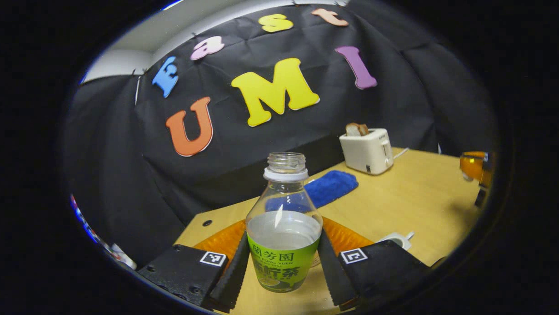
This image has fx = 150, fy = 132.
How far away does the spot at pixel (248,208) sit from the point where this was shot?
53.1 centimetres.

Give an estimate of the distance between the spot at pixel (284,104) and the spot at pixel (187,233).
72.3 centimetres.

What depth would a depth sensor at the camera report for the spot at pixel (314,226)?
9.3 centimetres.

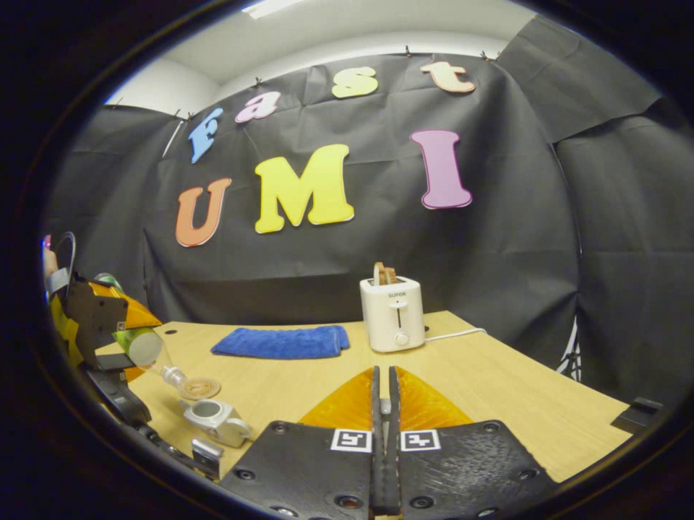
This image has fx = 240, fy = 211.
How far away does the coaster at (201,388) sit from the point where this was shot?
33.9 centimetres.

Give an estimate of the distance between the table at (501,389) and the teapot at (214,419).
40.2 centimetres.

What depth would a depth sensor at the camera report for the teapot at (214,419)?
17.3 centimetres.

